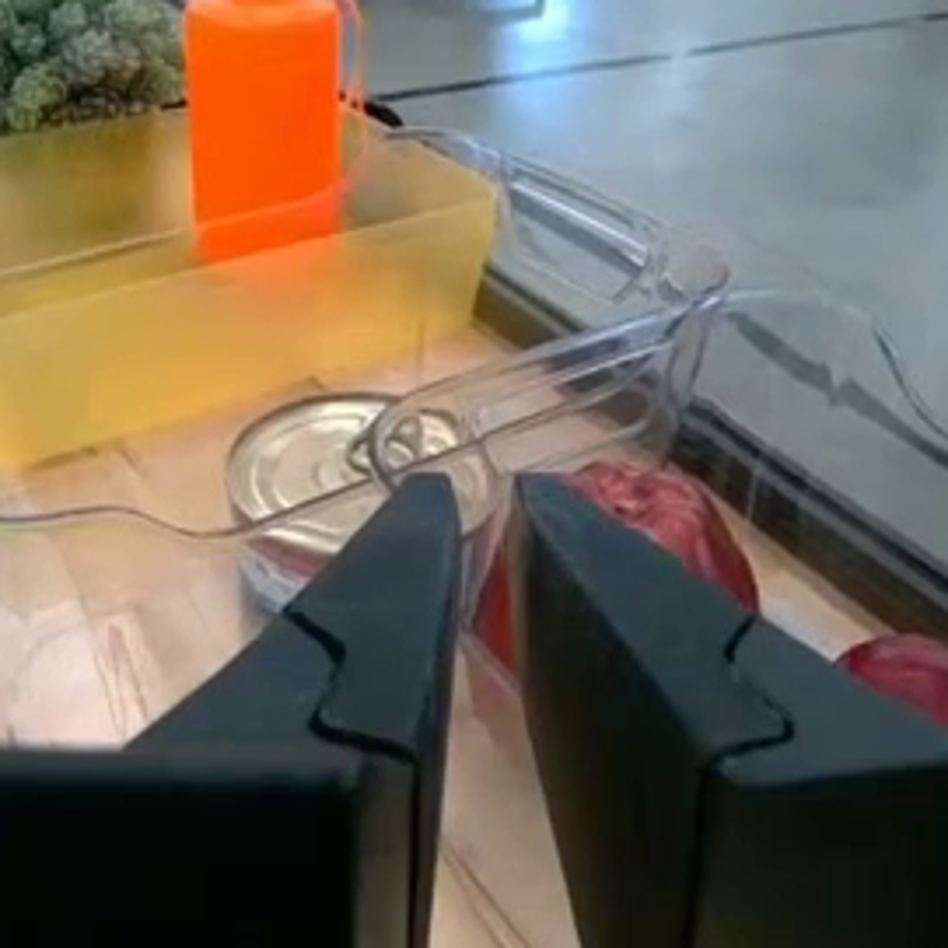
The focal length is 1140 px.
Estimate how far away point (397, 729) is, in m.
0.060
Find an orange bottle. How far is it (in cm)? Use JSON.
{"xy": [260, 15], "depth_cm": 50.9}
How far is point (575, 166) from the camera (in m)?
3.151
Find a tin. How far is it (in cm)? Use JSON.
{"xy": [309, 491], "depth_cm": 35.1}
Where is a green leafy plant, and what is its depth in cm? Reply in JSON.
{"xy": [43, 43], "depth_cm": 55.8}
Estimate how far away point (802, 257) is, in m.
2.678
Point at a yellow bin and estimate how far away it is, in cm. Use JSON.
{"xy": [82, 337], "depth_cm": 41.8}
